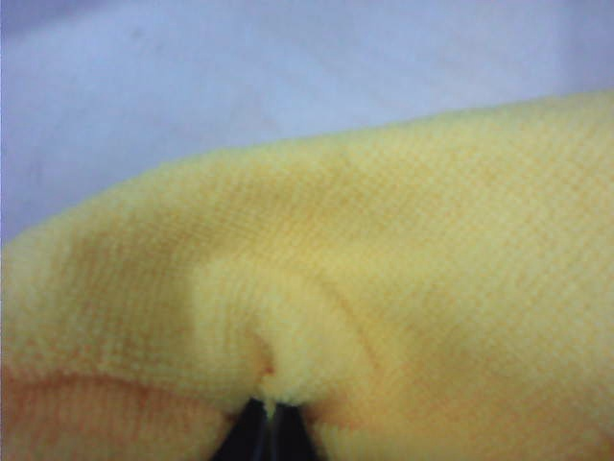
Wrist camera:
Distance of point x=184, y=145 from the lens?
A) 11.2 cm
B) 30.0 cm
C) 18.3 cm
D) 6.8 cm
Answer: A
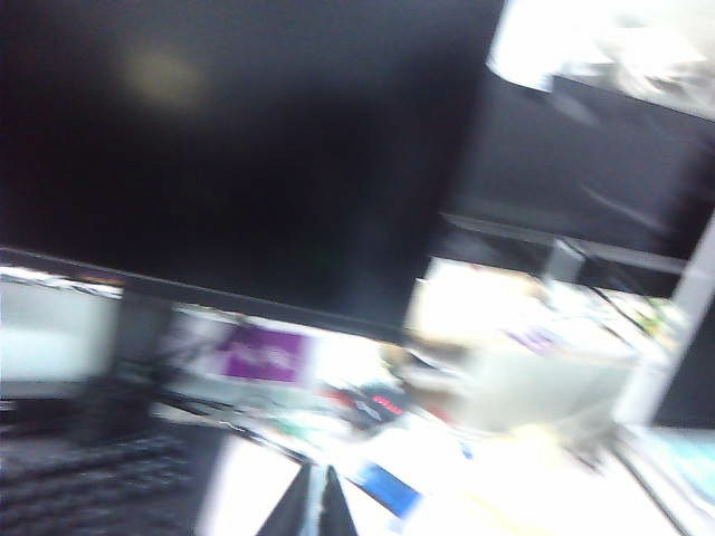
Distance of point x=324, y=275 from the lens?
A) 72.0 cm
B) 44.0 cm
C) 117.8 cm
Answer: B
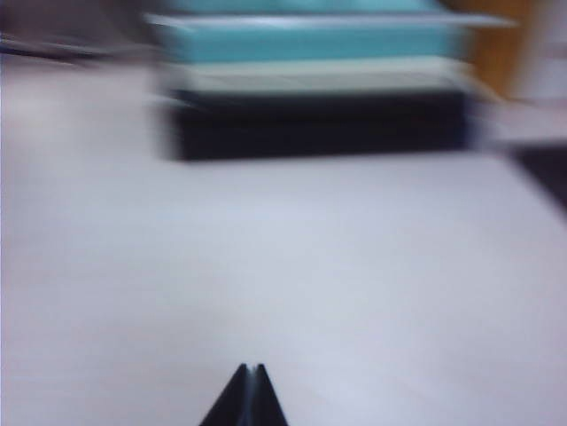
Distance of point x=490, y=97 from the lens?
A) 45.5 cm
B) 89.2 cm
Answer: A
